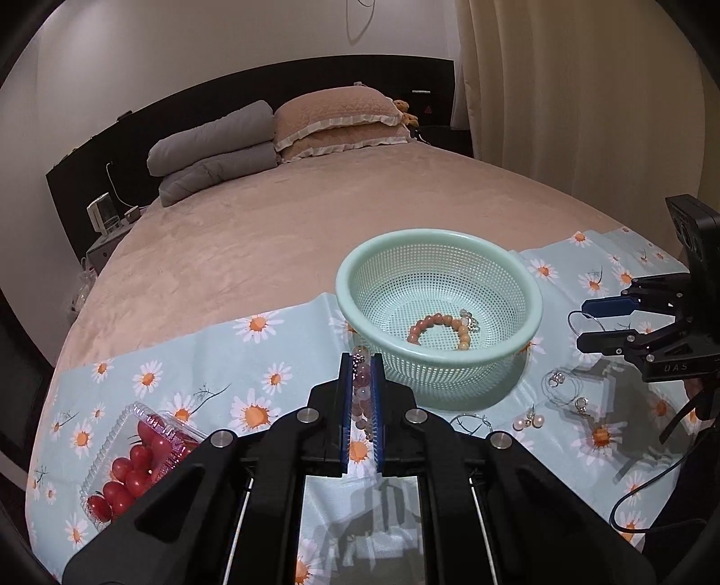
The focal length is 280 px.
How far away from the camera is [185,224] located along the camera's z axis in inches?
28.17

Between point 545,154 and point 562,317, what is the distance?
1281 mm

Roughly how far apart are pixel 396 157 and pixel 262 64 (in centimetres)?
109.5

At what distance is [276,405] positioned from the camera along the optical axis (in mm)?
250

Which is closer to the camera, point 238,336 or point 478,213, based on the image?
point 238,336

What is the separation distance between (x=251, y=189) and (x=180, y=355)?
0.734 metres

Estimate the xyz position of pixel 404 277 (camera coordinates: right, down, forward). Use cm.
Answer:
(5.9, -2.1, 36.1)

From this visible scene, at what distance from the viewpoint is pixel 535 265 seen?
376 millimetres

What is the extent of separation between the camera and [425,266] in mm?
359

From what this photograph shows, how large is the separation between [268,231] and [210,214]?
1.062ft

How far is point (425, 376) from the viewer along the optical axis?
0.770 feet

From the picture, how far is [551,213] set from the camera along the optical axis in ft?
1.721

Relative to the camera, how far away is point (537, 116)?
996 millimetres

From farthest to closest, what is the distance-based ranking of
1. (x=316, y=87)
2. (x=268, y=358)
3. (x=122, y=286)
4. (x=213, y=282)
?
(x=316, y=87) → (x=122, y=286) → (x=213, y=282) → (x=268, y=358)

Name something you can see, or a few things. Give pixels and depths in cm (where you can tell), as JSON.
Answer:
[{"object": "tan bed", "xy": [270, 216], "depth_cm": 62.3}, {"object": "mint-green mesh basket", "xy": [531, 288]}, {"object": "pink-grey bead bracelet", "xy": [362, 392]}, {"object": "orange bead bracelet", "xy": [434, 322]}, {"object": "cloth", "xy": [225, 360], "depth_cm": 29.6}, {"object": "folded grey blanket", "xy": [212, 149], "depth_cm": 98.1}]

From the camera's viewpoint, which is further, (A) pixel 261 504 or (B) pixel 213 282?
(B) pixel 213 282

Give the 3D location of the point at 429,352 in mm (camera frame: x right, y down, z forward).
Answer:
(50, 43, 192)

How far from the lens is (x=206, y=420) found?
235 millimetres
